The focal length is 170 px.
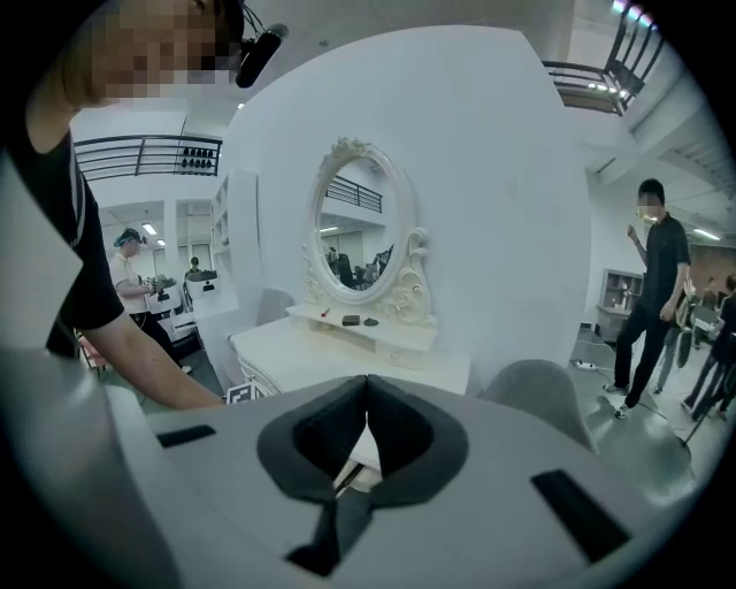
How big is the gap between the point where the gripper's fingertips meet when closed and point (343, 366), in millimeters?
481

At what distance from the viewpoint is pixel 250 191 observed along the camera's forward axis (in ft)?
3.864

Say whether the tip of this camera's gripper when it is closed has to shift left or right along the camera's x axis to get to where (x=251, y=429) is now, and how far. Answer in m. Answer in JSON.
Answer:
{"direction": "left", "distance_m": 0.032}

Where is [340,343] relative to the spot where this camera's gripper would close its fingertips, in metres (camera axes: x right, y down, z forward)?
(-0.100, 0.156, 0.582)

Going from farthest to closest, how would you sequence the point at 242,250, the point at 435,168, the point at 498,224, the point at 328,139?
the point at 242,250
the point at 328,139
the point at 435,168
the point at 498,224

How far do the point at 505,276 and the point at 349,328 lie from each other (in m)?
0.540

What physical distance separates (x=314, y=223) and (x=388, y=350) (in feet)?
2.230

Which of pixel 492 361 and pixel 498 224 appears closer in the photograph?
pixel 498 224

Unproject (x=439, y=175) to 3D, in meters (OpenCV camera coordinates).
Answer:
(0.232, -0.373, 0.468)

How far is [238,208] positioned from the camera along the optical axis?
1134mm

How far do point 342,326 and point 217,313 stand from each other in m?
1.147

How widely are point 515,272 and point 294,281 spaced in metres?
1.098

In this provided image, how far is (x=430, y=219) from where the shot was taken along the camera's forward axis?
1.707ft

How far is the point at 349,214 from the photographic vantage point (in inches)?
27.84

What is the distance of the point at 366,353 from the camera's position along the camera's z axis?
60.7 centimetres

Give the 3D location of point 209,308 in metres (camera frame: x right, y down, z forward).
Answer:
(-1.357, 0.143, 1.192)

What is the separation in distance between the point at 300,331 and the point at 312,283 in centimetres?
25.3

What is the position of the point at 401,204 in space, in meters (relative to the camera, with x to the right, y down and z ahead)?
(0.116, -0.293, 0.535)

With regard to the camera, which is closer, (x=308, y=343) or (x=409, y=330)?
(x=409, y=330)

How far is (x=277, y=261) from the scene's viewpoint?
1.154 metres

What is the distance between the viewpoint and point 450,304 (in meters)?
0.537

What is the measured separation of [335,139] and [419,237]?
65.1 centimetres

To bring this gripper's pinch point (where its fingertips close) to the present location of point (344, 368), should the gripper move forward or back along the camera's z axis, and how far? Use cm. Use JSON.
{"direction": "forward", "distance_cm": 42.3}

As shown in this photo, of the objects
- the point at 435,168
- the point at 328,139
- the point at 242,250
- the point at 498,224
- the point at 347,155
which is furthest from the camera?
the point at 242,250

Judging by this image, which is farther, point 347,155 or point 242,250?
point 242,250

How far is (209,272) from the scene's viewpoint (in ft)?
6.417

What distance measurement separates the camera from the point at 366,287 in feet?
2.367
